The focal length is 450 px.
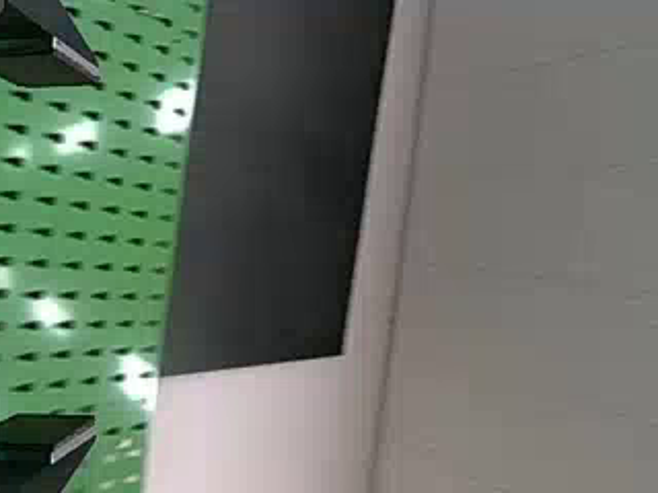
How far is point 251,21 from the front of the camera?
984 millimetres

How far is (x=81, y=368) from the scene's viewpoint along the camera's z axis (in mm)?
732

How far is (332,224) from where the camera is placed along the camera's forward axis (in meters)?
1.224

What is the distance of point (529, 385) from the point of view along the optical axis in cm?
119.5

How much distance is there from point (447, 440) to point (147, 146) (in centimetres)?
116.3

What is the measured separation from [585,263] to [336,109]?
750 millimetres

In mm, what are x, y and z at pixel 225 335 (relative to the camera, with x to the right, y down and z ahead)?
(-241, 207, 1018)

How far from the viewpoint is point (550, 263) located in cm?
119.0

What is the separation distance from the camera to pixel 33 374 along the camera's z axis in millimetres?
682

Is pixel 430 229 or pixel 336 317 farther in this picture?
pixel 430 229

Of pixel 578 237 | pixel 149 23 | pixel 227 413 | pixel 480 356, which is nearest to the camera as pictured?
pixel 149 23

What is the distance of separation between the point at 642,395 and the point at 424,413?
0.591m

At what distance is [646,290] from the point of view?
1.040 m

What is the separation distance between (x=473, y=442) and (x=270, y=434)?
588mm

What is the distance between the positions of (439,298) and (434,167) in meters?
0.425

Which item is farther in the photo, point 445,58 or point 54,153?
point 445,58

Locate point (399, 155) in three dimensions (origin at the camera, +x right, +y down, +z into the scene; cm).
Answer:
(23.0, -29.8, 146.1)

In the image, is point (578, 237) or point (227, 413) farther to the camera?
point (578, 237)

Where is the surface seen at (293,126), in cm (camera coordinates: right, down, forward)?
(-9.0, -29.7, 109.6)

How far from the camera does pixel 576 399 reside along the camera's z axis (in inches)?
43.84

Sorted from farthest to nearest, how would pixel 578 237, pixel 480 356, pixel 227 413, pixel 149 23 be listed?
pixel 480 356, pixel 578 237, pixel 227 413, pixel 149 23

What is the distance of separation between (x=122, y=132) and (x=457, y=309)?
1.036 metres

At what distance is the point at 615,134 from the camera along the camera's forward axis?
3.654ft
